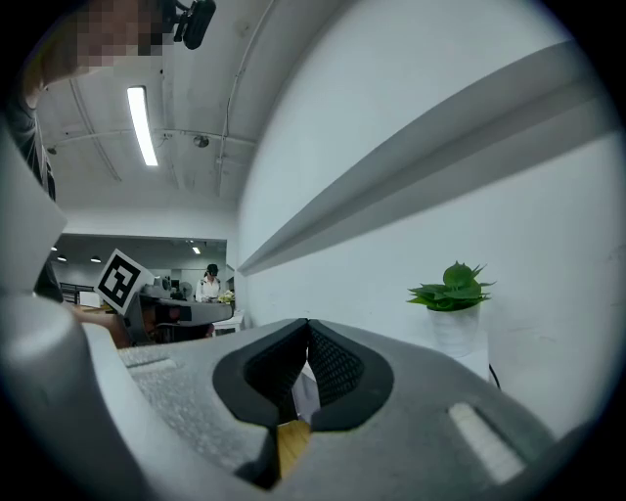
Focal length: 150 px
What's the distance from my viewpoint to pixel (421, 246)? I need it in cm.
Answer:
36.5 centimetres
What's the distance from my viewpoint to pixel (289, 278)? I need it in cm.
Answer:
107.8 centimetres
What's the distance from my viewpoint to pixel (241, 334)? I need it in cm.
Answer:
7.3 centimetres
